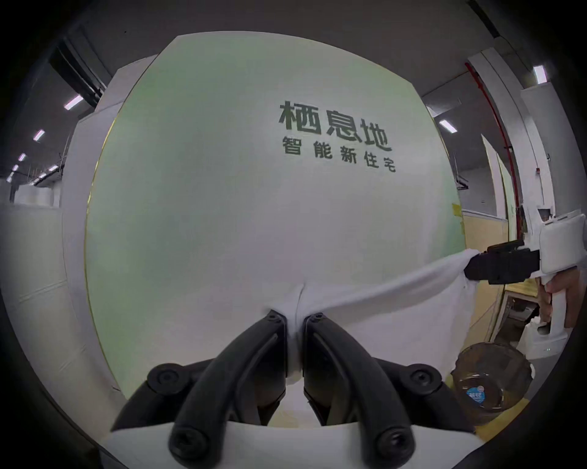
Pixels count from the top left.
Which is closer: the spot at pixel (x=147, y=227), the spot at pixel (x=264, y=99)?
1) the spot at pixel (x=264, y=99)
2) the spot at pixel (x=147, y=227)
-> 2
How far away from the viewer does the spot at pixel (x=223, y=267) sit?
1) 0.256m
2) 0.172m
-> 1
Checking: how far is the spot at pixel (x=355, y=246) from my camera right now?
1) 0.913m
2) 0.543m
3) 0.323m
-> 3
